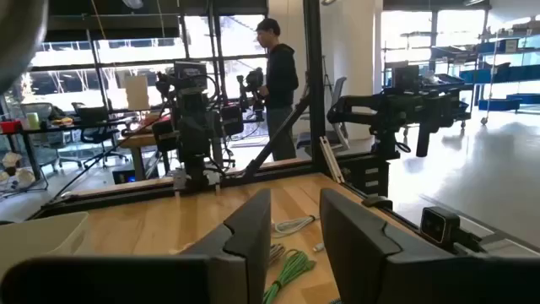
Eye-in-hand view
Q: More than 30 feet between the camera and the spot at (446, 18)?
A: no
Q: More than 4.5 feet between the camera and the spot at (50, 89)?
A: yes
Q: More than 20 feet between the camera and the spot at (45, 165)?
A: no
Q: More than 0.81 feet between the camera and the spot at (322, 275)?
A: yes
